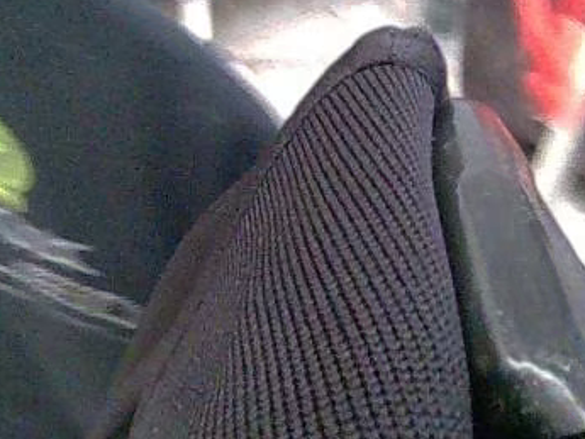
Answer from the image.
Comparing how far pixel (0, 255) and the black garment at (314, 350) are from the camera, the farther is pixel (0, 255).
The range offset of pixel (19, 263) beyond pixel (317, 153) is 0.255 meters.
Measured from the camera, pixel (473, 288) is 0.064 meters away.
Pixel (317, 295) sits 0.062 meters from the camera.
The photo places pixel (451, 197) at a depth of 0.071 meters.
